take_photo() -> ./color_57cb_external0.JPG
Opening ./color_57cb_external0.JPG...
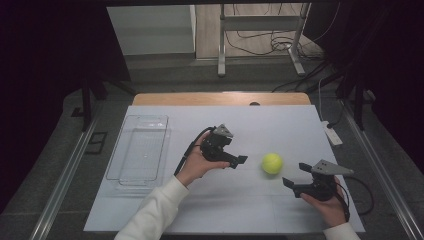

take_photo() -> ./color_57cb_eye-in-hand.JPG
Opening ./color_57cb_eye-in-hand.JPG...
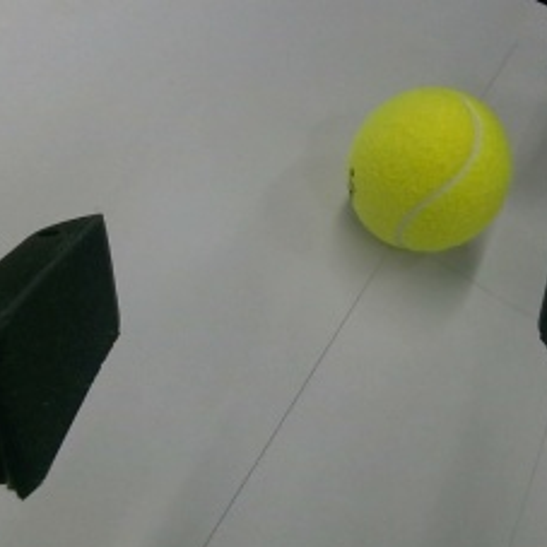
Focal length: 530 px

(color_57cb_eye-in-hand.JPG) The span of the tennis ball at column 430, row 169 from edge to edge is 62 mm.
